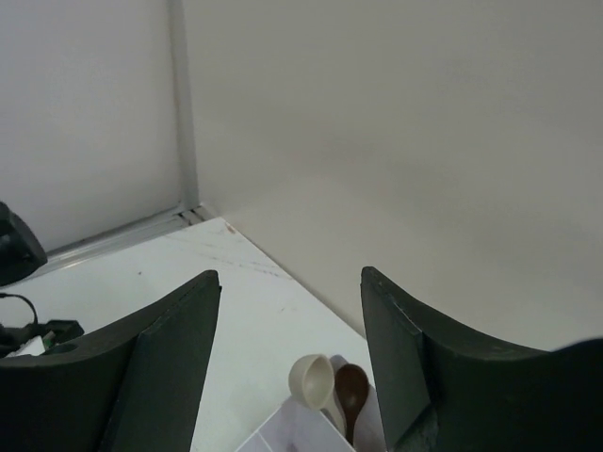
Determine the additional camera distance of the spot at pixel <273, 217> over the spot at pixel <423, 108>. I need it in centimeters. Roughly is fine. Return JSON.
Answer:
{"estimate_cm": 28}
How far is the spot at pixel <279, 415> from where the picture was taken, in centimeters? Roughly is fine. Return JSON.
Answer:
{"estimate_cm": 36}
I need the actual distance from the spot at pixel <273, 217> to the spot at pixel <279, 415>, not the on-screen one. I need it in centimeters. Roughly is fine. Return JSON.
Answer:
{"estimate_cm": 36}
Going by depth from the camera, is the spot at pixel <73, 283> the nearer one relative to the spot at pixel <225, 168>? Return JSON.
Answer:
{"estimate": true}
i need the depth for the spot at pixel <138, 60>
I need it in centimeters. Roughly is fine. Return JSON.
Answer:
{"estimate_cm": 68}
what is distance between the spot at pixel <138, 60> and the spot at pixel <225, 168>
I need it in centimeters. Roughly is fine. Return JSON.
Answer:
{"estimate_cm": 25}
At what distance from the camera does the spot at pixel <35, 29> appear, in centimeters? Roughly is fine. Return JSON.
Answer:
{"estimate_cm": 55}
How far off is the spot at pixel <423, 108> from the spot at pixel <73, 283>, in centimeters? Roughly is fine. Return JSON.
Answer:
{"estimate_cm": 59}
